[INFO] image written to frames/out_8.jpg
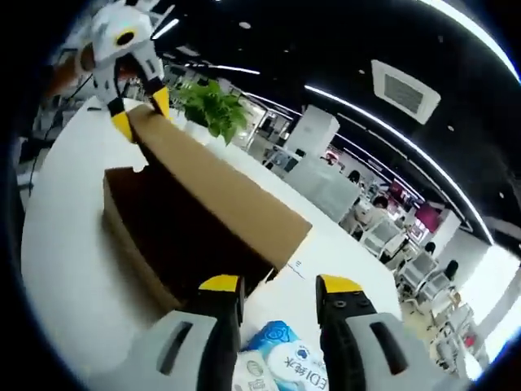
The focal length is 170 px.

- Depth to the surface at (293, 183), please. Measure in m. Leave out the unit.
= 1.1
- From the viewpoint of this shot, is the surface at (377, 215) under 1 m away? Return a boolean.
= False
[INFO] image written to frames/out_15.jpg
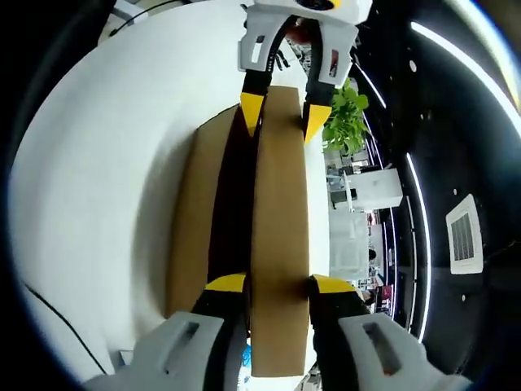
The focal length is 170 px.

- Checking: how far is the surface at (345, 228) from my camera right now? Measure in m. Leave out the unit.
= 1.0
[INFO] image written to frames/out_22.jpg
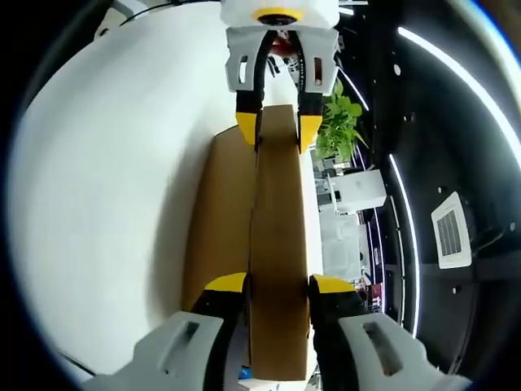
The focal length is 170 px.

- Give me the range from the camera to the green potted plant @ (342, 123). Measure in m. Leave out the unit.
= 0.6
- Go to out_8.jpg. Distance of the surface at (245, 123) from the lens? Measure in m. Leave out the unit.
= 0.7
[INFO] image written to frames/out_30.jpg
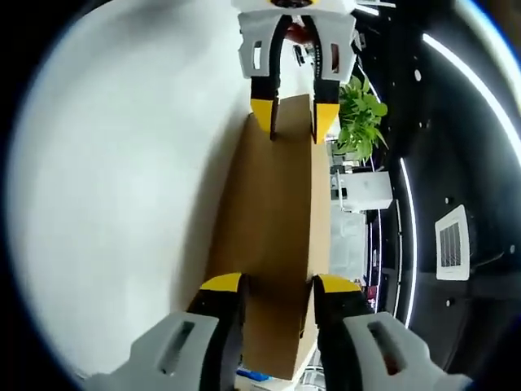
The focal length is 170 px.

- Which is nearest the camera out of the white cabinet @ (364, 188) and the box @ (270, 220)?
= box
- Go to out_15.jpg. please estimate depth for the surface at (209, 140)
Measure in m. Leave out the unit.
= 0.2
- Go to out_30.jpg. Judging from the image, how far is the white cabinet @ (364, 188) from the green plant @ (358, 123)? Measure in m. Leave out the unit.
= 4.7
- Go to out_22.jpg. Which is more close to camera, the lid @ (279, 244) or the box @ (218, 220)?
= lid
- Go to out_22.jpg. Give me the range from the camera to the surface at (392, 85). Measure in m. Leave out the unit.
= 2.4
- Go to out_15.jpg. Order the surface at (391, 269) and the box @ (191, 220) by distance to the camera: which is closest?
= box @ (191, 220)
